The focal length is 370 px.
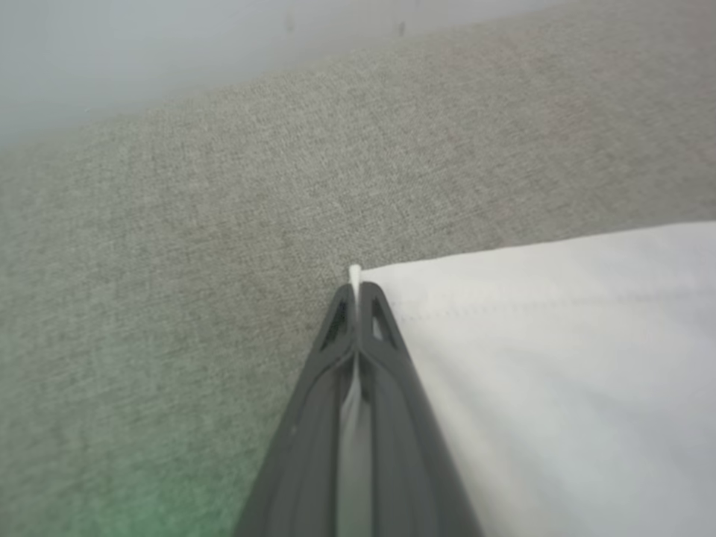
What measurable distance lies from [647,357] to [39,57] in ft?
1.088

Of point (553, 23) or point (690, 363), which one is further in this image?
point (553, 23)

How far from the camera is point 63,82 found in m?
0.233

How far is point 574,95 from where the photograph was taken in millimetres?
124

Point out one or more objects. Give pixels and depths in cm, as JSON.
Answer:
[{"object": "white sleeve", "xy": [585, 359], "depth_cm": 8.5}]

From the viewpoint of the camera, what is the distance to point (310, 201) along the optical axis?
4.00 inches

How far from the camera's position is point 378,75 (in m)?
0.127

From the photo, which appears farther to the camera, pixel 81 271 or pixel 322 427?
pixel 81 271

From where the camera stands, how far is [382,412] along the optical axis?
6.8 centimetres

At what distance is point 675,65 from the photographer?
0.133m

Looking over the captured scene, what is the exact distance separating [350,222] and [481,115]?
5.9cm

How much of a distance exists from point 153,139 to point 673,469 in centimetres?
16.2

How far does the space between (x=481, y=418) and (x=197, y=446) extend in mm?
61

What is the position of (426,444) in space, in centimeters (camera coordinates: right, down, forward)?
(1.2, 3.0, 6.0)

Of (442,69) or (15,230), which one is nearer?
(15,230)

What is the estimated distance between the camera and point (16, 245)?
0.095m

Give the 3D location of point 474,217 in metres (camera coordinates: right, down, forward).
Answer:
(0.032, -0.014, 0.100)

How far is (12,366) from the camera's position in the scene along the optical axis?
0.080 metres
